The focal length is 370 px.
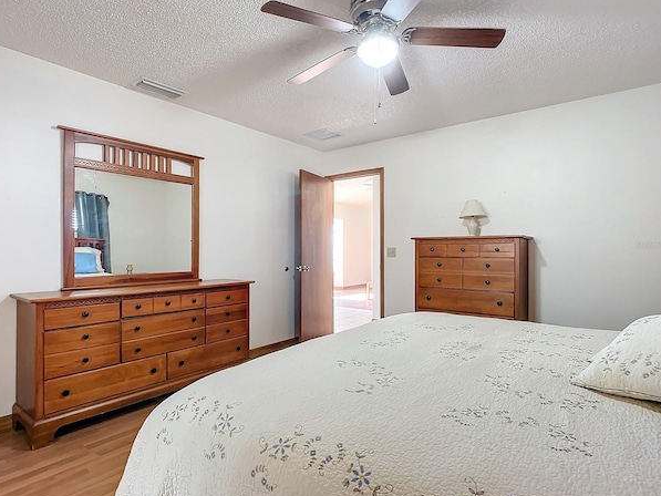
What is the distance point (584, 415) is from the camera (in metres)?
0.94

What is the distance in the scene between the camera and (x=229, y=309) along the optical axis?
3.22m

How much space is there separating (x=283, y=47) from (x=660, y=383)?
97.2 inches

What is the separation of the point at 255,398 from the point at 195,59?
2.39 meters

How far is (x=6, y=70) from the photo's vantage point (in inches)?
93.9

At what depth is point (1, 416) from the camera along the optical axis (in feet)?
7.75

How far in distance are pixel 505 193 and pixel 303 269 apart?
2.30 metres

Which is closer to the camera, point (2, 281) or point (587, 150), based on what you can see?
point (2, 281)

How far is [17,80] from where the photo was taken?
2.43m

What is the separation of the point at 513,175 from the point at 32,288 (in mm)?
4116

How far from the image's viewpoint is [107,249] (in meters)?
2.90

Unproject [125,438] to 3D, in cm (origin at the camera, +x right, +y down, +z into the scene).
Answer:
(-127, 118, 225)

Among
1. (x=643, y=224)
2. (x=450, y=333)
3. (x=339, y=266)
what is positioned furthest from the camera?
(x=339, y=266)

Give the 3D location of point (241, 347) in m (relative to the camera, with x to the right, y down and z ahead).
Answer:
(-0.81, 0.90, 3.33)

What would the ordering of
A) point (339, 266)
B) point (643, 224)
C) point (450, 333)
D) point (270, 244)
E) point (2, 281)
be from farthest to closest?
1. point (339, 266)
2. point (270, 244)
3. point (643, 224)
4. point (2, 281)
5. point (450, 333)

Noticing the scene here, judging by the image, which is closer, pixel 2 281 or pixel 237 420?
pixel 237 420

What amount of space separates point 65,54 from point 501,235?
3731mm

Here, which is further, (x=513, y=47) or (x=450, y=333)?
(x=513, y=47)

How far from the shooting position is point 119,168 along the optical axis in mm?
2954

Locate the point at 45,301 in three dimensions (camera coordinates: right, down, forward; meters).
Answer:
(-1.69, 0.32, 2.15)

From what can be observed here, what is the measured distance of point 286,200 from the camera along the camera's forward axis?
4.47 metres

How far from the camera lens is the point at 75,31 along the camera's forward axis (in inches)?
86.3

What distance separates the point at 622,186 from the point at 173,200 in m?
3.88
